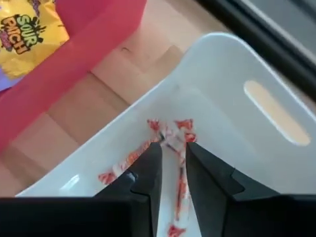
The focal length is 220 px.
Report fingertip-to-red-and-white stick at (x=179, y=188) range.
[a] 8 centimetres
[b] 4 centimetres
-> a
